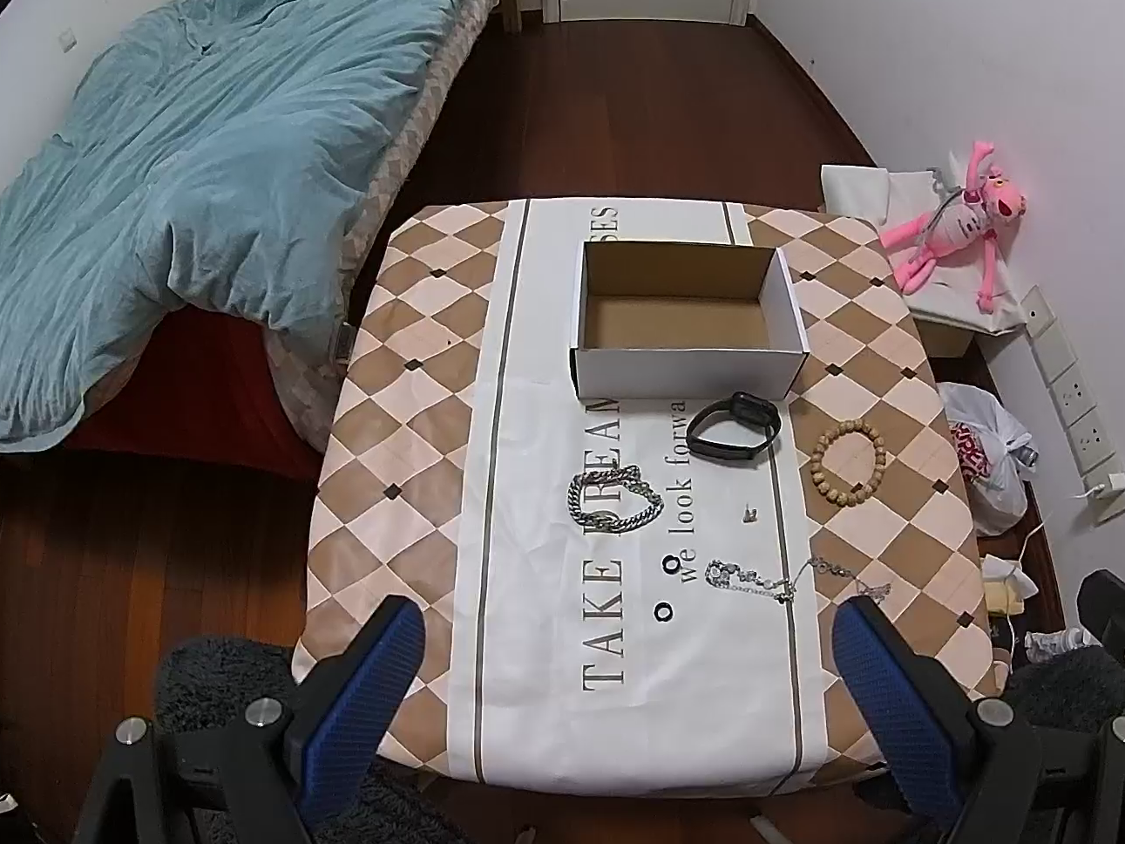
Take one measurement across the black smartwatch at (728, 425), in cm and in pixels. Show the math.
True size ≈ 7.7 cm
Opposite edges: (688, 425), (780, 425)
Size in the image = 780 - 688 = 92 px
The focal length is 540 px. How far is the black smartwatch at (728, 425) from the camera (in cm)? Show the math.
Distance from the camera = focal length * true size / size in the image = 540 * 7.7 / 92 = 45.2 cm
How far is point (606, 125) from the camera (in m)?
1.392
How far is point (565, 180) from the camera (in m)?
1.256
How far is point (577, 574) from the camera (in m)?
0.382
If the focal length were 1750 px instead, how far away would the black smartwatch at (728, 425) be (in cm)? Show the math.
Distance from the camera = focal length * true size / size in the image = 1750 * 7.7 / 92 = 146.5 cm
